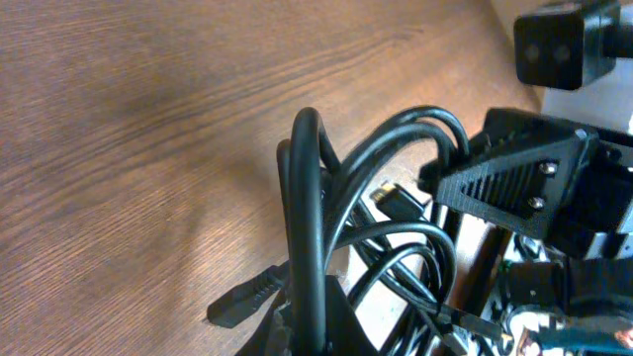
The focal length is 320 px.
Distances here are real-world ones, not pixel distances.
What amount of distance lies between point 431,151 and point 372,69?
13.8 cm

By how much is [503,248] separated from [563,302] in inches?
4.02

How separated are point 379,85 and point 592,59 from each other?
10.24 inches

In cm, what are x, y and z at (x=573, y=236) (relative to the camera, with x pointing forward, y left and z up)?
(17.5, -14.1, -3.2)

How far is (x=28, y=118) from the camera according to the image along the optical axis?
0.632 feet

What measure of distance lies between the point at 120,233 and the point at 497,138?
23.9 centimetres

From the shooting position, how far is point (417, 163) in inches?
16.28

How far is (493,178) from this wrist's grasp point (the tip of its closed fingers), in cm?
12.7

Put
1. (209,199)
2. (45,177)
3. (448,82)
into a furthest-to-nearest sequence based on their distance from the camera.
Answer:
1. (448,82)
2. (209,199)
3. (45,177)

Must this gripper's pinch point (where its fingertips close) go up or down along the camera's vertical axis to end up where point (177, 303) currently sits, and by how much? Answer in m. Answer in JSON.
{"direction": "down", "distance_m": 0.050}

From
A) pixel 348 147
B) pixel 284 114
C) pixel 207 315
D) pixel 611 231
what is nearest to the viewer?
pixel 611 231

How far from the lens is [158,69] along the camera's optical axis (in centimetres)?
24.6

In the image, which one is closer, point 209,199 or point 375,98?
point 209,199

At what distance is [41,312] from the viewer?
175 mm

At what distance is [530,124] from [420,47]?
352mm

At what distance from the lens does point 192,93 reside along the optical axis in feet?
0.845

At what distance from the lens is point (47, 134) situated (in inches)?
7.72

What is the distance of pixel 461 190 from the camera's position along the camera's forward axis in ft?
0.569

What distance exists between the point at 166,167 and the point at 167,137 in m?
0.023

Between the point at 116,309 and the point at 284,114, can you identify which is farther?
the point at 284,114

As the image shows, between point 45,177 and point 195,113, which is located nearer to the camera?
point 45,177

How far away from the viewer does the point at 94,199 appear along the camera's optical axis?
20.2 cm

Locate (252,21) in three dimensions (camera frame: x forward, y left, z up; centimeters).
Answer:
(31.2, 6.3, 15.4)

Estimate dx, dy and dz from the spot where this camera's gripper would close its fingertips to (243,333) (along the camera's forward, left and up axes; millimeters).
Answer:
(141, 53, -81)

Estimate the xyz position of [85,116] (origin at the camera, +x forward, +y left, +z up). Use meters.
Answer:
(0.210, 0.153, 0.041)

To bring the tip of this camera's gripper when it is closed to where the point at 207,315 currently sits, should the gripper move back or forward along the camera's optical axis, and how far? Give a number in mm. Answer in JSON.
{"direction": "forward", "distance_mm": 126}

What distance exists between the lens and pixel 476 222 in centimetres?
46.2
